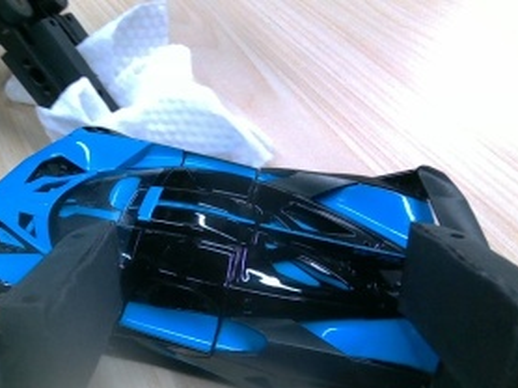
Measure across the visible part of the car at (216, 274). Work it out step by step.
Actual size: about 5.5 cm
Edges: (205, 370), (229, 162)
Size in the image = sqrt((229 - 205)^2 + (370 - 162)^2) = 209 px
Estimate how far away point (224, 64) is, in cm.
20.8
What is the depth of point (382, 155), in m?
0.171
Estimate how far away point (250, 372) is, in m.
0.088
